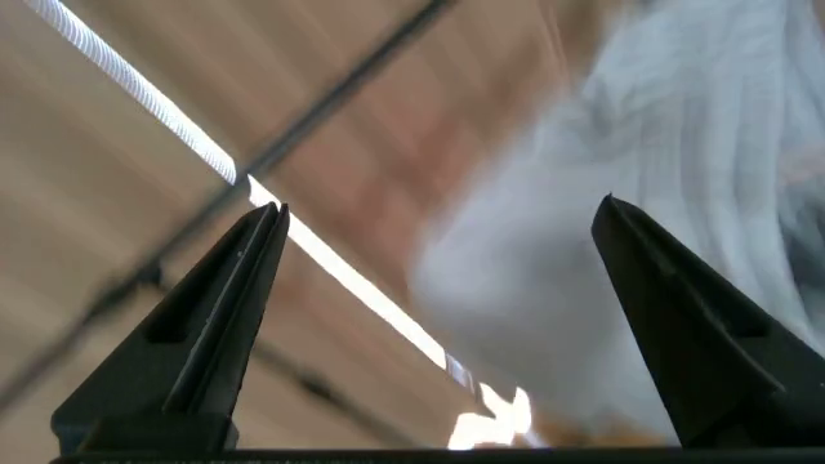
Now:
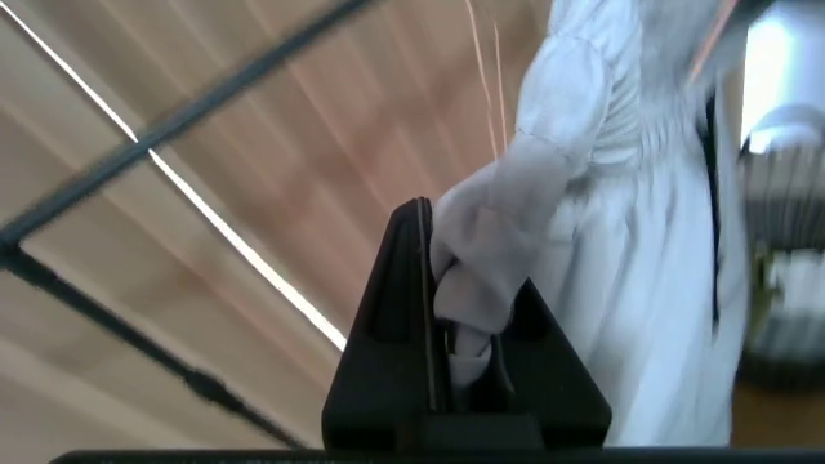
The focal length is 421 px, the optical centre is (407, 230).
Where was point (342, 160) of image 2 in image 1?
[412, 165]
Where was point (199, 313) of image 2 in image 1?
[296, 321]
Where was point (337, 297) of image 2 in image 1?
[418, 296]
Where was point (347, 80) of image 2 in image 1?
[411, 89]
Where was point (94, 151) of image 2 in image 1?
[200, 184]
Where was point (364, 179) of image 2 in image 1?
[434, 181]
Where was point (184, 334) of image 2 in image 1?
[285, 340]
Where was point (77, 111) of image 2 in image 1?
[185, 151]
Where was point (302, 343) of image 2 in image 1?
[389, 342]
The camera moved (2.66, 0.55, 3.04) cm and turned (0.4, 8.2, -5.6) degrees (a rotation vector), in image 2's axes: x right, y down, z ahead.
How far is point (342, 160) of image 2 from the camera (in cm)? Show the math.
Same point in image 1: (412, 165)
Lens distortion: small
Without the rotation = (412, 165) rotated by (-0.4, -8.2, 5.6) degrees = (358, 165)
Disparity in x = 358 - 342 = 16 px
Pixels from centre = 358 - 407 = -49 px
Depth = (focal length × move right - pixels from centre × move ahead) / disparity = (421 × 2.66 - (-49) × 3.04) / 16 = (1119.86 - (-148.96)) / 16 = 1268.82 / 16 = 79.3 cm
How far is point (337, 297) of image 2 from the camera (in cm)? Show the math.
Same point in image 1: (418, 296)
Lens distortion: small
Without the rotation = (418, 296) rotated by (-0.4, -8.2, 5.6) degrees = (351, 297)
Disparity in x = 351 - 337 = 14 px
Pixels from centre = 351 - 407 = -56 px
Depth = (focal length × move right - pixels from centre × move ahead) / disparity = (421 × 2.66 - (-56) × 3.04) / 14 = (1119.86 - (-170.24)) / 14 = 1290.1 / 14 = 92.1 cm
